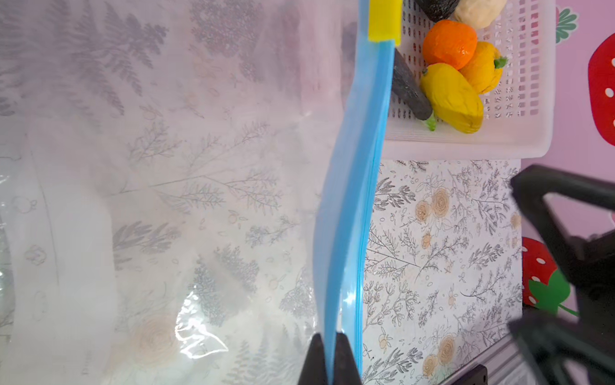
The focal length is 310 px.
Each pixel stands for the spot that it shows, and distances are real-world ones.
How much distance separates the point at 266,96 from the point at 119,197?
0.455ft

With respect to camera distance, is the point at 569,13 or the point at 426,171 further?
the point at 569,13

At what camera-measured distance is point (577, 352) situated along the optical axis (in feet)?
0.282

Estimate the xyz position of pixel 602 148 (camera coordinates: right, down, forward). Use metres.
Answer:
(0.502, -0.069, 0.477)

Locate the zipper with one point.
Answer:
(355, 191)

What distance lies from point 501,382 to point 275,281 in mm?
477

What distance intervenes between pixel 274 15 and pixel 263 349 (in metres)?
0.291

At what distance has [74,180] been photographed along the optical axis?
0.219 meters

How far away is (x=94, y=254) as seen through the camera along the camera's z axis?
228 millimetres

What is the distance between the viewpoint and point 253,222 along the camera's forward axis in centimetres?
28.4

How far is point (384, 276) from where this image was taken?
1.219 ft

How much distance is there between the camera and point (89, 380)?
9.14 inches

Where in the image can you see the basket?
[473, 146]

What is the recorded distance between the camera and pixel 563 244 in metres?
0.144

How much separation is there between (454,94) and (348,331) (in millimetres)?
331

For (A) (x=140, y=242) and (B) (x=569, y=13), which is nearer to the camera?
(A) (x=140, y=242)

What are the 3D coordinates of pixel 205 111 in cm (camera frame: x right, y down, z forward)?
(-8.3, -6.3, 25.7)

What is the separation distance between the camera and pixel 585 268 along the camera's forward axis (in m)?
0.148

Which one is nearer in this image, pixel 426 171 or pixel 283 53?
pixel 283 53
